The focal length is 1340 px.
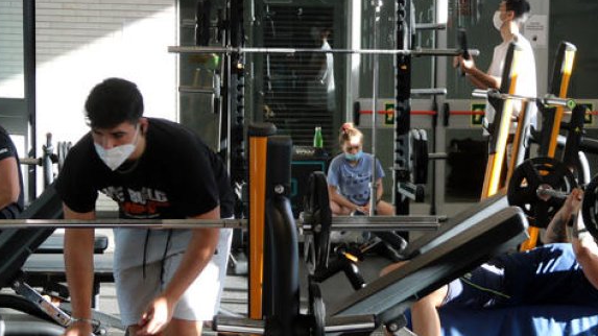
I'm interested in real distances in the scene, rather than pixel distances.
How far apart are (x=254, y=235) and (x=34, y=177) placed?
23.2 feet

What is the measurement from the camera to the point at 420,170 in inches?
317

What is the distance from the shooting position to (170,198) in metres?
3.73

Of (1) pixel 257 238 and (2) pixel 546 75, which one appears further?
(2) pixel 546 75

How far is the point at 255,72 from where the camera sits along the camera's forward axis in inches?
428

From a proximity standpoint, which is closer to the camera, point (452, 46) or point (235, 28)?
point (235, 28)

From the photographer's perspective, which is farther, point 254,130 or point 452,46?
point 452,46

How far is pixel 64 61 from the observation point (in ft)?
35.4

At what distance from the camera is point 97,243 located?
6263 mm

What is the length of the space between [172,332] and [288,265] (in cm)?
93

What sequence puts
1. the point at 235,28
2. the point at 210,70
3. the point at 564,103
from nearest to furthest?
the point at 564,103 < the point at 235,28 < the point at 210,70

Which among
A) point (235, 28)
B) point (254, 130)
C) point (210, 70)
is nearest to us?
point (254, 130)

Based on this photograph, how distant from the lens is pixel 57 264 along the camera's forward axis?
6.96m

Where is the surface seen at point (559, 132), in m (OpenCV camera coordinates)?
(1.27, -0.18, 6.45)

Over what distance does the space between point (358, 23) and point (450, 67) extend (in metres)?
0.83

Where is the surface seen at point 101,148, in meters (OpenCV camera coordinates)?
(-0.53, -0.05, 3.63)

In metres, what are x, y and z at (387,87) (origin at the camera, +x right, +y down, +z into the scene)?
(0.73, -0.67, 11.05)

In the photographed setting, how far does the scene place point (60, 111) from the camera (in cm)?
1081

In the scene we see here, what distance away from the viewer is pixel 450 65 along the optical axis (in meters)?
10.9

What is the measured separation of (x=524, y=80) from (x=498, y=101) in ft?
0.79

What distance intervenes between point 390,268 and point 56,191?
1.04 meters

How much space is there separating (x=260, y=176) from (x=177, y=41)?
776cm

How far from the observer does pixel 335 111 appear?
35.8 ft
